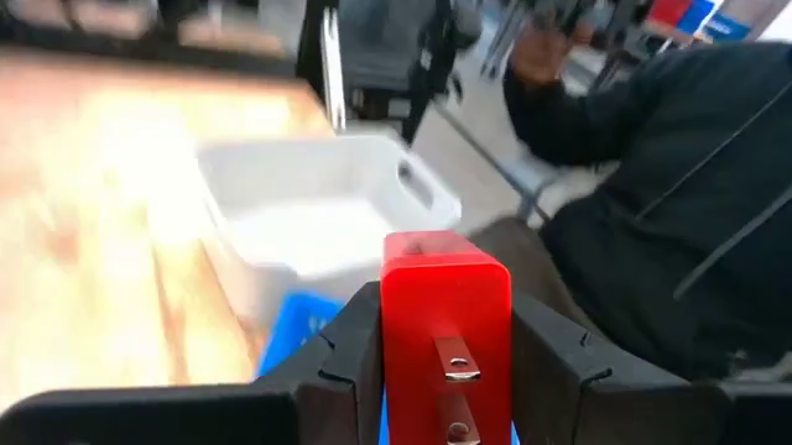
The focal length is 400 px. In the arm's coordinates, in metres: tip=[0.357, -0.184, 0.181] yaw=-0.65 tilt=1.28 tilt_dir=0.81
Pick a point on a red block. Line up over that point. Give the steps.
Red block: at (446, 309)
Where the gripper would land: (436, 296)
Offset right in the picture: about -0.006 m (as if seen from straight overhead; perspective puts the point's pixel right of the landing spot)
Offset up in the picture: about -0.020 m
Picture right, in the arm's axes = (cos(yaw), sin(yaw)) = (cos(-0.65), sin(-0.65)) = (0.796, -0.605)
Picture up, in the arm's axes = (-sin(yaw), cos(yaw)) = (0.605, 0.796)
Move = offset right * picture right + offset up * picture up = -0.006 * (0.796, -0.605) + (-0.020) * (0.605, 0.796) = (-0.017, -0.012) m
Goal = tip + move = (0.357, -0.184) + (-0.017, -0.012) = (0.340, -0.196) m
Distance to move = sqrt((-0.017)^2 + (-0.012)^2) = 0.021 m
Lined up before moving (within 0.02 m)? 0.021 >= 0.02, so no
